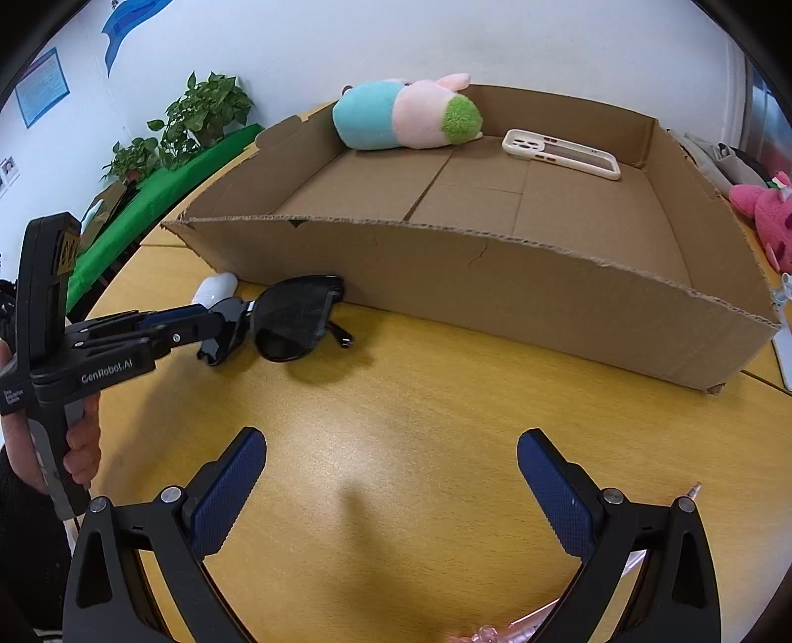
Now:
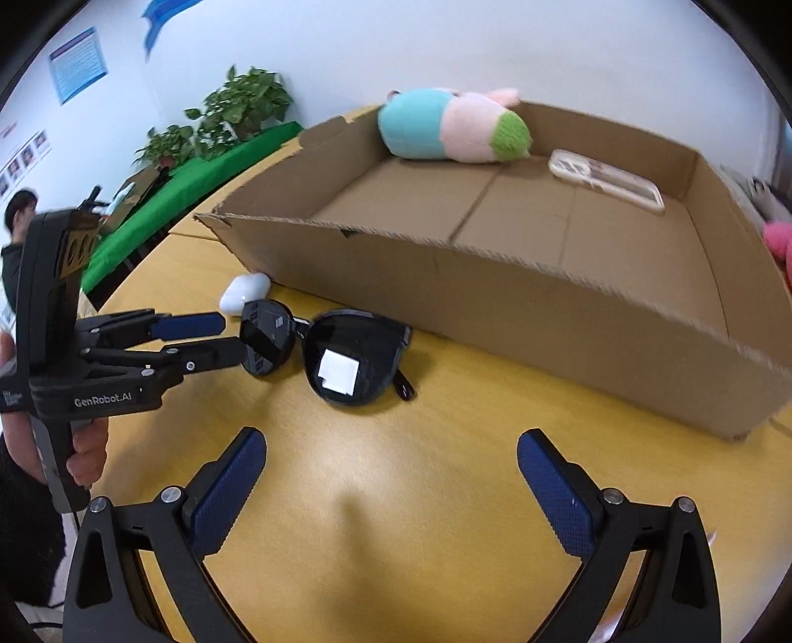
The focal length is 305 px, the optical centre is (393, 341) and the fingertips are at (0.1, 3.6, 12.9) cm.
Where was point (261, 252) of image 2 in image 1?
[225, 251]
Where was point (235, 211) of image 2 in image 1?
[198, 215]
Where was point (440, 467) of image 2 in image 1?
[422, 446]
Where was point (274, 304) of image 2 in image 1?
[240, 300]
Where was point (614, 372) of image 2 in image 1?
[571, 332]
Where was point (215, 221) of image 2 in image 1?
[180, 227]
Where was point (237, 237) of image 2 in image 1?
[202, 239]
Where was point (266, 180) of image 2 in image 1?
[226, 184]
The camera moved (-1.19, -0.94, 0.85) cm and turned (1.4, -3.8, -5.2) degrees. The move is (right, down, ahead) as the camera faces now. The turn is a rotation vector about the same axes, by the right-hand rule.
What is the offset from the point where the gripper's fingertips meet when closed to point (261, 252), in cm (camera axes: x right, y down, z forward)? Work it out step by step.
Same point in image 1: (225, 251)
Lens distortion: too large to triangulate
Estimated depth ~ 20.3 cm
Right of the camera ~ -9.8 cm
Down from the camera ~ -6.6 cm
Offset = (right, down, depth) - fingertips = (-9.8, -6.6, 20.3) - (0.1, 3.6, 12.9) = (-9.9, -10.2, 7.4) cm
If I closed now, would that point be between the fingertips? no
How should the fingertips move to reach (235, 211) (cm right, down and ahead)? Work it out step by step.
Same point in image 1: (198, 215)
Lens distortion: too large to triangulate
Estimated depth ~ 23.6 cm
Right of the camera ~ -14.6 cm
Down from the camera ~ -12.0 cm
Offset = (right, down, depth) - fingertips = (-14.6, -12.0, 23.6) - (0.1, 3.6, 12.9) = (-14.7, -15.6, 10.7) cm
If I closed now, would that point be between the fingertips? no
